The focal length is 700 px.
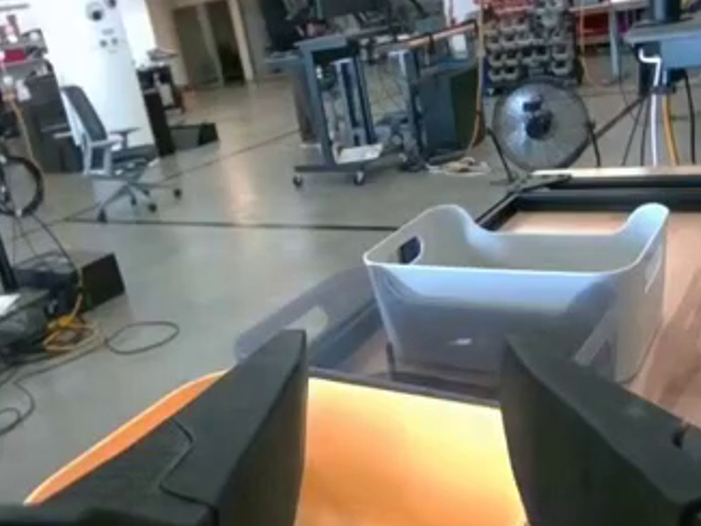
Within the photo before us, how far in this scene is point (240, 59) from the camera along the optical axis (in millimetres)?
5630

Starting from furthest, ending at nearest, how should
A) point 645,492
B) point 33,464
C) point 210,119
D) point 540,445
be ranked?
point 210,119 > point 33,464 > point 540,445 > point 645,492

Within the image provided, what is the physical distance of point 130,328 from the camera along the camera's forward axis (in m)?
2.801

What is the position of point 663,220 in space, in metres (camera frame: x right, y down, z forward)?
(0.219, -0.030, 0.490)

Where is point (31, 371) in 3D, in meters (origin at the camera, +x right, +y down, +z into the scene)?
(-1.227, 0.417, 2.667)

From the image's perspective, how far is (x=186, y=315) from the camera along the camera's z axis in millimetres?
2778

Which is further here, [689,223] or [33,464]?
[33,464]

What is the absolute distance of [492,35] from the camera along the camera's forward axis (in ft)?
13.073

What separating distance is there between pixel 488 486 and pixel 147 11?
559.0cm

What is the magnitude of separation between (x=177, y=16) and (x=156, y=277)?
119.75 inches

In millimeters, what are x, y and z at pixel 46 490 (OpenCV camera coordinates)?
(-130, 97, 298)

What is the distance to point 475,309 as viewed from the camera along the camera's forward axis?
0.483 meters

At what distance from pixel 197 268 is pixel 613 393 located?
10.735ft

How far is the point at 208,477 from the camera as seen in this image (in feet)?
0.210

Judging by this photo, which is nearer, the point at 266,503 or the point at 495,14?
the point at 266,503

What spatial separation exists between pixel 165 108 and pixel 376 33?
2014 millimetres

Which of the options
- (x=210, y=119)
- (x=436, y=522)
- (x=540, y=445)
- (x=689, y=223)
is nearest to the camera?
(x=540, y=445)

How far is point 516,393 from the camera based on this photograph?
0.098 meters

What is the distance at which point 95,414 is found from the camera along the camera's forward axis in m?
2.242

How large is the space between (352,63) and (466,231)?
3.930m

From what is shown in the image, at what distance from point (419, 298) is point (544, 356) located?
0.408 m

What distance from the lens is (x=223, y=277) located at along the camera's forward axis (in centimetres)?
309.2

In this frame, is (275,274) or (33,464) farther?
(275,274)
